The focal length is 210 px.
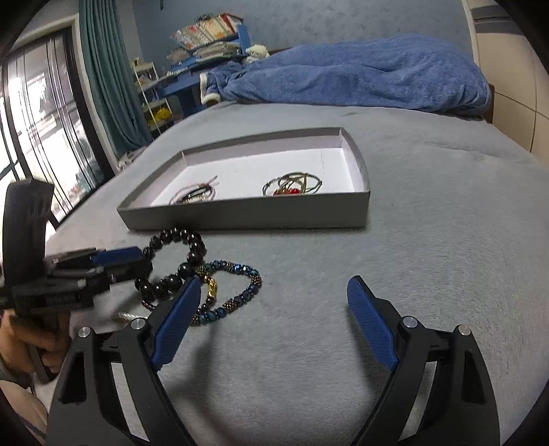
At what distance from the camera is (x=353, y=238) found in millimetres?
169

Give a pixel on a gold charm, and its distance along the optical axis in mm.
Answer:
(212, 288), 149 mm

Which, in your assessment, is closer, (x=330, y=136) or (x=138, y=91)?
(x=330, y=136)

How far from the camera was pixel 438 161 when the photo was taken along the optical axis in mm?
247

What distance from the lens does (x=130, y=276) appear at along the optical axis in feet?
0.459

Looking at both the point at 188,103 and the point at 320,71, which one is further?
the point at 188,103

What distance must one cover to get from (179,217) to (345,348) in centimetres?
18.9

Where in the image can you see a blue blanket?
(360, 75)

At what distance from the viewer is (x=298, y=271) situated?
0.155 meters

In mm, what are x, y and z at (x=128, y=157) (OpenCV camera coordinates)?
(-1244, -585, 1453)

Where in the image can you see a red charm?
(294,192)

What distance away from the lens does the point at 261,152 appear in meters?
0.336

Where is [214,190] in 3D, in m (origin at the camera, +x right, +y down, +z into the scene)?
(-0.077, -0.047, 0.274)

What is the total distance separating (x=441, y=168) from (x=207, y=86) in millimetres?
1052

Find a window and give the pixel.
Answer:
(41, 137)

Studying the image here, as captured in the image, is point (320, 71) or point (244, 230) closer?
point (244, 230)

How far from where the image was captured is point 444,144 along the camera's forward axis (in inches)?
11.76

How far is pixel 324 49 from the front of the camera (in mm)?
789

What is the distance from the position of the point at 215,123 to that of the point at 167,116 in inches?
66.35

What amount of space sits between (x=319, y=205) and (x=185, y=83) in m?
1.655

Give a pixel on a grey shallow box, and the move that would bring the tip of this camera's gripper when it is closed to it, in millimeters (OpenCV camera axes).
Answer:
(247, 216), offset (-23, -44, 57)

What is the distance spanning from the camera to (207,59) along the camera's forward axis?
0.966 m

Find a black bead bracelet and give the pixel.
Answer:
[178,260]
